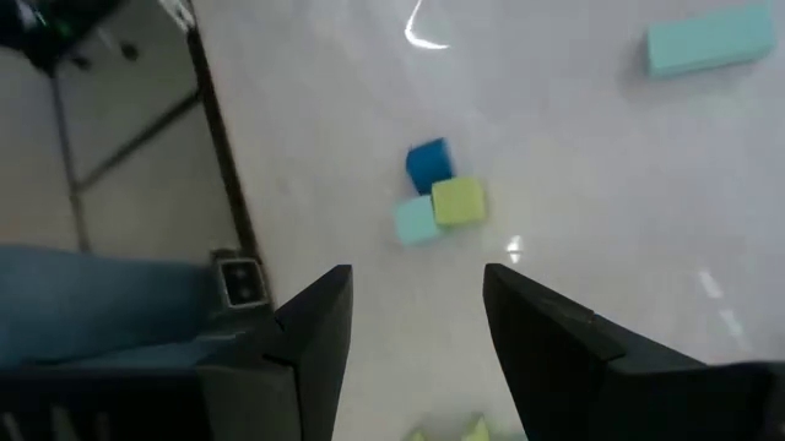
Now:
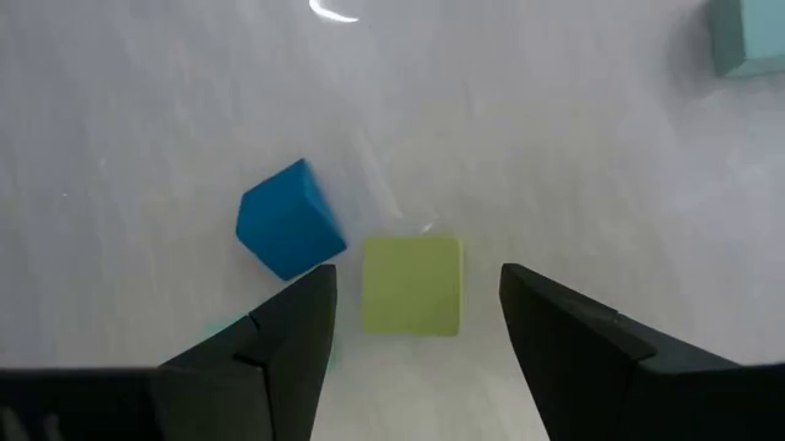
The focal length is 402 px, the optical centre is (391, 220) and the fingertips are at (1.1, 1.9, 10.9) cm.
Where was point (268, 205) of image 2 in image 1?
[422, 157]
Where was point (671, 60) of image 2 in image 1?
[623, 70]
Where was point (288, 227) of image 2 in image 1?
[432, 167]
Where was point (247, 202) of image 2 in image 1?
[410, 157]
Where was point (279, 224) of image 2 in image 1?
[427, 166]
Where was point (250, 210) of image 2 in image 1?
[413, 160]
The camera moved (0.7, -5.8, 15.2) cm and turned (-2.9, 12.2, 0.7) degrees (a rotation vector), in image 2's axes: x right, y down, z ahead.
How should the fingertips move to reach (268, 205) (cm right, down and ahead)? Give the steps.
Same point in image 1: (422, 157)
Lens distortion: small
Corrected for the turn = (422, 157) rotated by (2.9, -12.2, -0.7) degrees = (335, 136)
Disparity in y = 136 - 205 = -69 px
Pixels from centre = 136 - 220 = -84 px
Depth = (focal length * move down - pixels from centre * move ahead) / disparity = (402 * (-5.8) - (-84) * 15.2) / (-69) = (-2331.6 - (-1276.8)) / (-69) = -1054.8 / (-69) = 15.3 cm
Right of the camera = (x - centre x) * depth / focal length = (268 - 391) * 15.3 / 402 = -4.7 cm
Down from the camera = (y - centre y) * depth / focal length = (205 - 220) * 15.3 / 402 = -0.6 cm
Offset = (right, down, depth) - fingertips = (-4.7, -0.6, 15.3) - (1.1, 1.9, 10.9) = (-5.8, -2.5, 4.4) cm
Between the fingers? no
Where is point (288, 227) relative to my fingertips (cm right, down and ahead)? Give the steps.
Same point in image 1: (432, 167)
Lens distortion: small
Corrected for the turn = (432, 167) rotated by (2.9, -12.2, -0.7) degrees = (345, 146)
Disparity in y = 146 - 227 = -81 px
Pixels from centre = 146 - 220 = -74 px
Depth = (focal length * move down - pixels from centre * move ahead) / disparity = (402 * (-5.8) - (-74) * 15.2) / (-81) = (-2331.6 - (-1124.8)) / (-81) = -1206.8 / (-81) = 14.9 cm
Right of the camera = (x - centre x) * depth / focal length = (288 - 391) * 14.9 / 402 = -3.8 cm
Down from the camera = (y - centre y) * depth / focal length = (227 - 220) * 14.9 / 402 = 0.3 cm
Offset = (right, down, depth) - fingertips = (-3.8, 0.3, 14.9) - (1.1, 1.9, 10.9) = (-4.9, -1.6, 4.0) cm
Between the fingers? no
